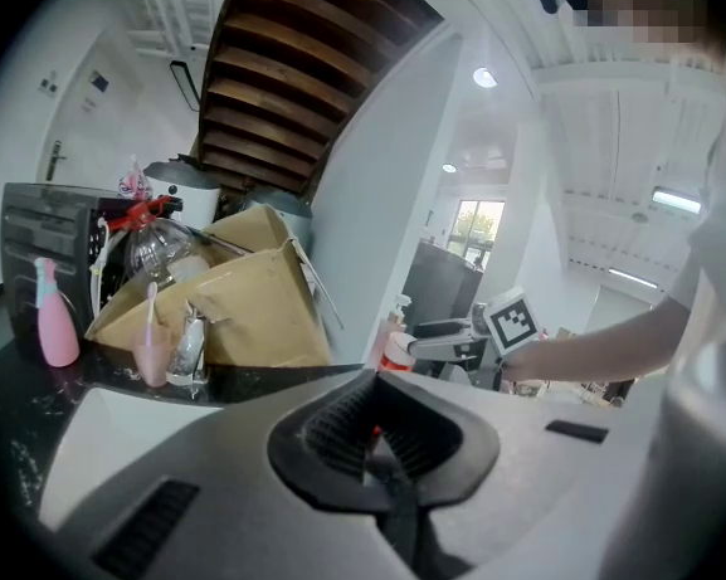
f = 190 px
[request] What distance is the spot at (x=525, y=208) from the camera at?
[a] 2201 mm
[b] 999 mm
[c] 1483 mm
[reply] [b]
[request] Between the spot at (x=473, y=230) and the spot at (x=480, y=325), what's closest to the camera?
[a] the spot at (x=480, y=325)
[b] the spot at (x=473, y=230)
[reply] [a]
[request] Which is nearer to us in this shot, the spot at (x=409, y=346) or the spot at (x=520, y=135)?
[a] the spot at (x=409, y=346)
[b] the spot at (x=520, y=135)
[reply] [a]
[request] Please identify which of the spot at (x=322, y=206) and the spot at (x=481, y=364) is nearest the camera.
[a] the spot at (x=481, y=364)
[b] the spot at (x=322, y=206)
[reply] [a]
